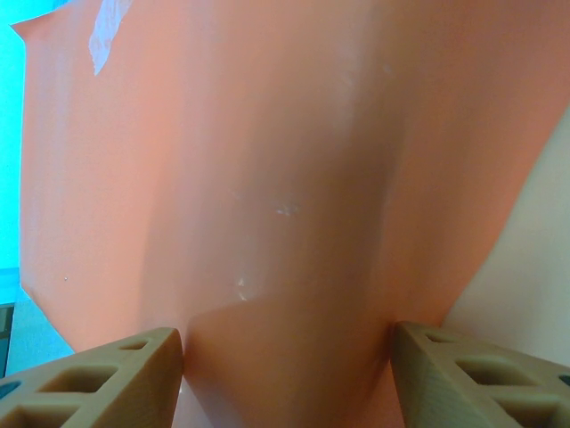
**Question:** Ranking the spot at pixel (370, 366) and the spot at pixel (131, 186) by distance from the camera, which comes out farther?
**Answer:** the spot at pixel (131, 186)

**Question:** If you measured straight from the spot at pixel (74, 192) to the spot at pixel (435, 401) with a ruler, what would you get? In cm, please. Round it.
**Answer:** 15 centimeters

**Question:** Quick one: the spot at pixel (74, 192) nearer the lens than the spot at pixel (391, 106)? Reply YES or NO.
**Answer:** NO

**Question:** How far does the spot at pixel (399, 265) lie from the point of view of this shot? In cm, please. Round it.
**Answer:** 9 centimeters

